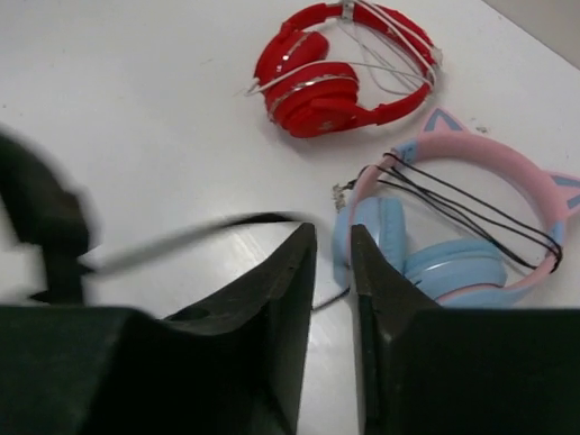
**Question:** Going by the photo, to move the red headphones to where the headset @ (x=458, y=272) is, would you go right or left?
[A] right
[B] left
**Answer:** A

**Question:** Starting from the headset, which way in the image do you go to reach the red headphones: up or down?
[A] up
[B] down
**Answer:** A

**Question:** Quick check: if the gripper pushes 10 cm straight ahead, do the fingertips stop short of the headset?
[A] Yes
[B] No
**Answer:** B

